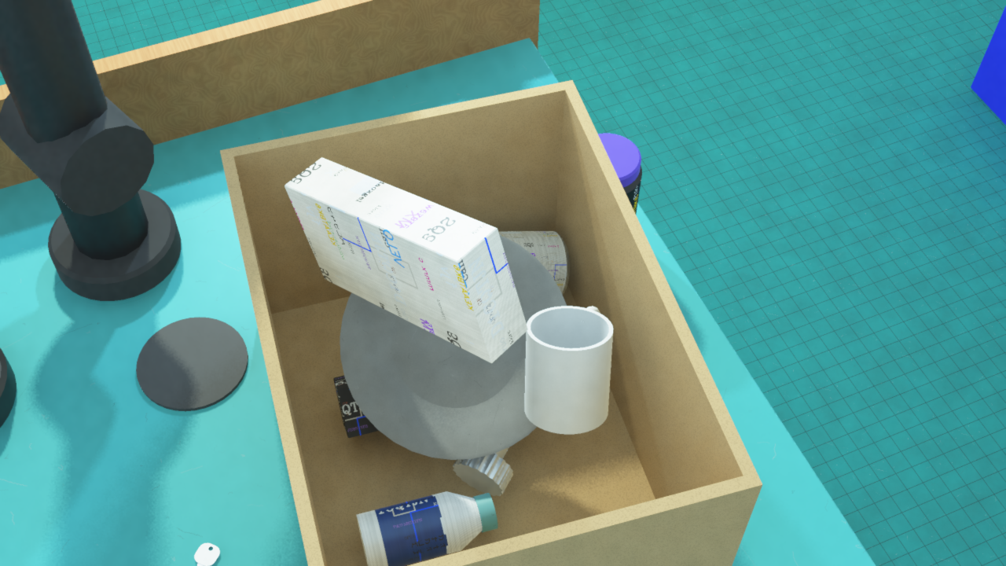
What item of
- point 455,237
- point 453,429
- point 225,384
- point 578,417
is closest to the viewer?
point 455,237

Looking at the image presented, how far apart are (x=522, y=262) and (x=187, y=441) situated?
33.9 cm

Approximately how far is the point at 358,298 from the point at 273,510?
0.20m

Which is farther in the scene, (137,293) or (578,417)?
(137,293)

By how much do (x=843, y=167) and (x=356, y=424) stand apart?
1501 millimetres

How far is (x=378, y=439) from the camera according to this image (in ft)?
3.54

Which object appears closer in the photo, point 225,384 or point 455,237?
point 455,237

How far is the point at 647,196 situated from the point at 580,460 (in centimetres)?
123.5

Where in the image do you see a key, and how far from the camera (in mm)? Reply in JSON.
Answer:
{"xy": [207, 555], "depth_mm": 1012}

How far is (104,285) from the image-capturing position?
114.6 cm

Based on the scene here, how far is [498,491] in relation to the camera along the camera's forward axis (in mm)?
1027

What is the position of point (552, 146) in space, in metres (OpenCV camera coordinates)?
(0.044, -0.121, 1.089)

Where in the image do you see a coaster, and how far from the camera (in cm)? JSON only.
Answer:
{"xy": [192, 364], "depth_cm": 112.4}

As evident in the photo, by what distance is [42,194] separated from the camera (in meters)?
1.25

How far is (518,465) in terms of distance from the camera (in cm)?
106.5

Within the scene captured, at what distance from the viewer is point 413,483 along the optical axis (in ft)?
3.46

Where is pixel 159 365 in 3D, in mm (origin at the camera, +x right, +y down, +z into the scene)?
(-315, 75, 1123)

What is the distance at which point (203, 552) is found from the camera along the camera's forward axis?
3.324 ft

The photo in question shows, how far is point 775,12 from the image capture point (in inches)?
100.75
